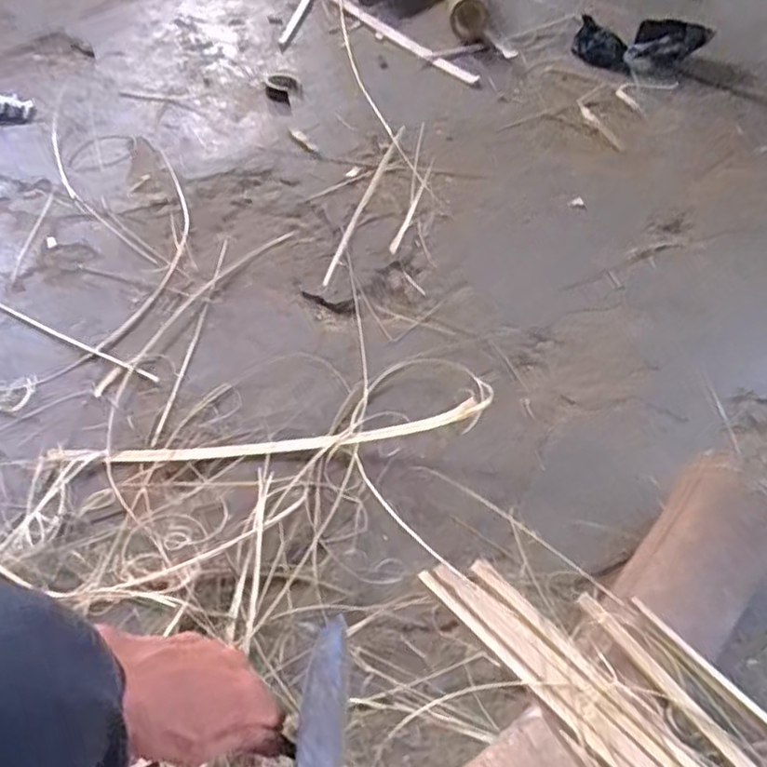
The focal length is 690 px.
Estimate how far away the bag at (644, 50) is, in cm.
131.8
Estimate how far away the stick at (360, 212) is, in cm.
103.8
